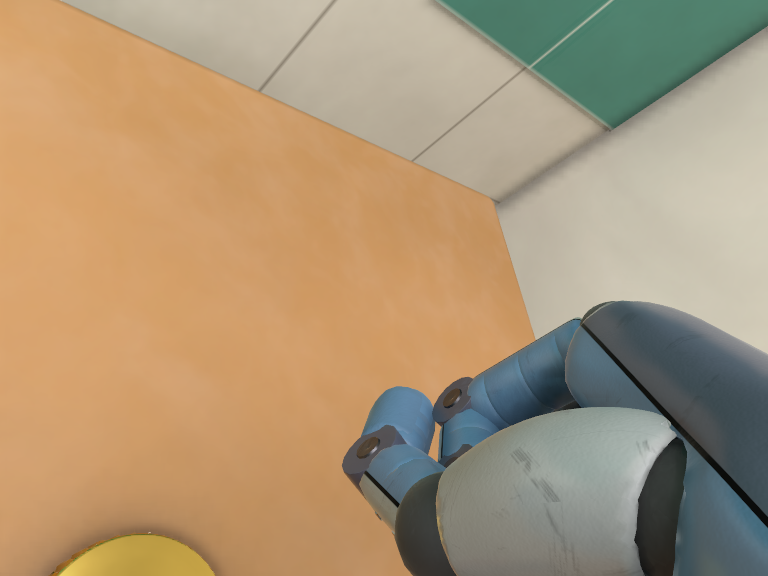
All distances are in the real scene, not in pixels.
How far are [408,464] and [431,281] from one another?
0.356 meters

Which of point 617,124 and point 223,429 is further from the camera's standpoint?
point 617,124

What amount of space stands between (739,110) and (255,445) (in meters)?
0.898

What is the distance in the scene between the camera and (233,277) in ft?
1.098

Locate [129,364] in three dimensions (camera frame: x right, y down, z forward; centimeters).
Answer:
(-11.6, 3.5, 27.2)

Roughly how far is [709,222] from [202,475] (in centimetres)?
85.3

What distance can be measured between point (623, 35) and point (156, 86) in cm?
71.7

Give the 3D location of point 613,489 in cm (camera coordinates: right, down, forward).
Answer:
(2.8, 2.4, 7.3)

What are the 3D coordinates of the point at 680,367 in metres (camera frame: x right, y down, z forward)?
(0.042, 0.011, 0.084)

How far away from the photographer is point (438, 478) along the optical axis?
10.0cm

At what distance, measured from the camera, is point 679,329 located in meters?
0.094

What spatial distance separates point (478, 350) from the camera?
0.464m

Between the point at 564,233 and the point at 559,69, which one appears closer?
the point at 559,69

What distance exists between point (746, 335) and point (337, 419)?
2.336 ft

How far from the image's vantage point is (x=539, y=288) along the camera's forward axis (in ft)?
3.552

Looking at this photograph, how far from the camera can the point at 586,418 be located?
0.081m

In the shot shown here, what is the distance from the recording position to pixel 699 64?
92.3cm

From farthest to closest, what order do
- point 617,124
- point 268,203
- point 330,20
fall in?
point 617,124 → point 330,20 → point 268,203

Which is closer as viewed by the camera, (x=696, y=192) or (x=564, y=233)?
(x=696, y=192)

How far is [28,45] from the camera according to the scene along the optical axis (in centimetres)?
31.2

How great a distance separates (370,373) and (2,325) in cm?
20.0

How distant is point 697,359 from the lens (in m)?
0.084

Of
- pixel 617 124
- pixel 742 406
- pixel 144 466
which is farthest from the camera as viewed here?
pixel 617 124
